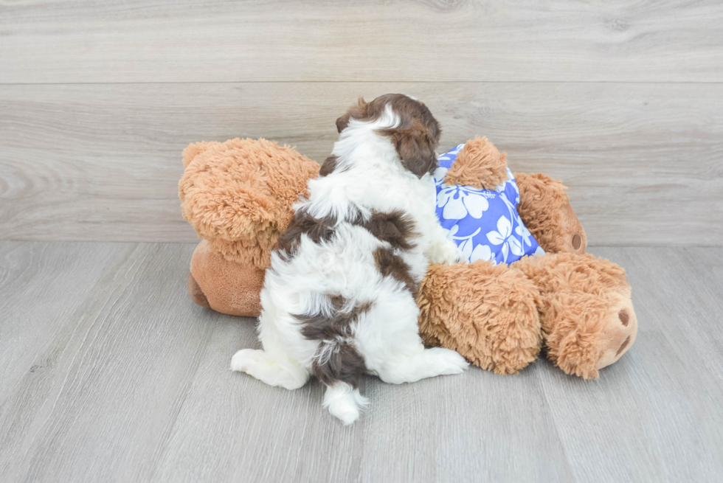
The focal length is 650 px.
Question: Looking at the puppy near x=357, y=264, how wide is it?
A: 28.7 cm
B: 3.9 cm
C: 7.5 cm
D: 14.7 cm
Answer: D

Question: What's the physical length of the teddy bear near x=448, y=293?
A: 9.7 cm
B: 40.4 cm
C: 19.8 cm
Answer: B

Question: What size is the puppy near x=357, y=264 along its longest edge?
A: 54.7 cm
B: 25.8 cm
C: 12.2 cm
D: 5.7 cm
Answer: B

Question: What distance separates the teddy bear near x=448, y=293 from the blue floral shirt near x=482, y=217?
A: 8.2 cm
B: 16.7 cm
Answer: A

